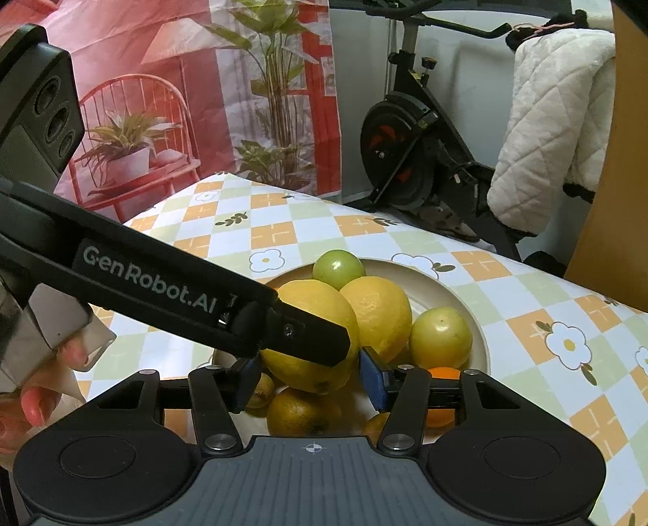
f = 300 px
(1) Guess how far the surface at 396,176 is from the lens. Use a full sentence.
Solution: The z-distance from the camera to the surface at 396,176 is 116.7 cm.
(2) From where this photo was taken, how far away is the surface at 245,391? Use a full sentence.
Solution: The camera sees the surface at 245,391 at a depth of 10.1 cm.
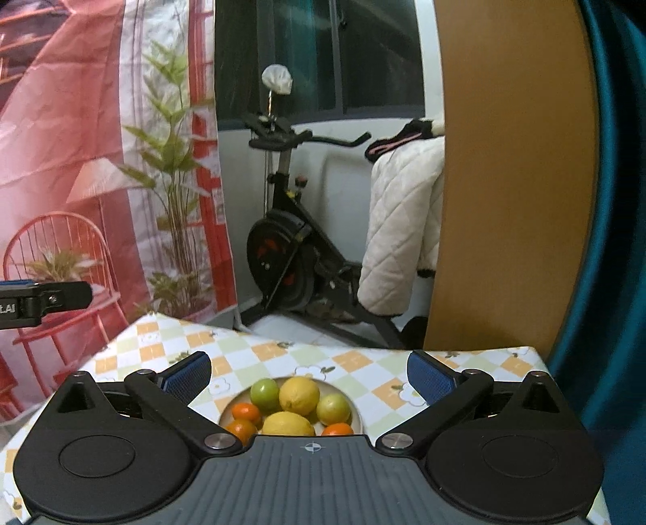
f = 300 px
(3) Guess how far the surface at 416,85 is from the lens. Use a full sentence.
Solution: The z-distance from the camera to the surface at 416,85 is 107.3 cm.
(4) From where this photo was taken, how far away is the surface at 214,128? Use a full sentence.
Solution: The camera sees the surface at 214,128 at a depth of 102.0 cm.
